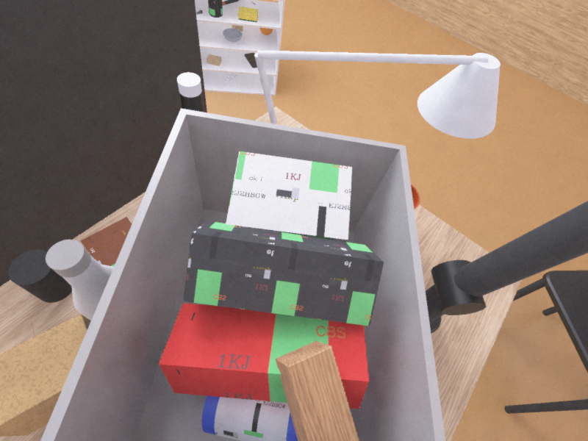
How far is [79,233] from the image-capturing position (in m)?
0.92

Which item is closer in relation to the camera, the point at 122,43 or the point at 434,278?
the point at 434,278

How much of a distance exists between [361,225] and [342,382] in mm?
300

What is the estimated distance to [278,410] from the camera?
35.4cm

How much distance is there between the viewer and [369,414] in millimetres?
406

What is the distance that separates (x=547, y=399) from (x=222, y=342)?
1.65 metres

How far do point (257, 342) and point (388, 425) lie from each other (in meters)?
0.17

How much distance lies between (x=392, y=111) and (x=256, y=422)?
2.25 metres

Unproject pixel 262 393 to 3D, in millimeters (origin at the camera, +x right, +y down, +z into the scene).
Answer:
(-34, 185, 350)

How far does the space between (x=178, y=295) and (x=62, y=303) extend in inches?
6.50

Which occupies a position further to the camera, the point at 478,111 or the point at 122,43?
the point at 122,43

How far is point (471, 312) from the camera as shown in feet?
1.40

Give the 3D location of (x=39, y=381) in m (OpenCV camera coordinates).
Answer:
(-0.279, 0.176, 0.358)

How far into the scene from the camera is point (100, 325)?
0.27 metres

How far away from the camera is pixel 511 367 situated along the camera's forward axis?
142.0cm

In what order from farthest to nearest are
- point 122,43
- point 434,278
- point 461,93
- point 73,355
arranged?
point 122,43
point 461,93
point 434,278
point 73,355

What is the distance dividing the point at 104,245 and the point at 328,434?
0.42 m

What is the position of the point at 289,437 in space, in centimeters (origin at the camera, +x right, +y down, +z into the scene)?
(-0.5, 22.8, 34.4)

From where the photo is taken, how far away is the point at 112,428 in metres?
0.33

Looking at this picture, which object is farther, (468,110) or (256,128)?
(468,110)

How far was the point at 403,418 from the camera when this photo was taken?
317 mm

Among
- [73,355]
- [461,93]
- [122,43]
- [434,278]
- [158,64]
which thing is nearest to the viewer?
[73,355]

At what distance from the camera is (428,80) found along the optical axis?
251.5 centimetres
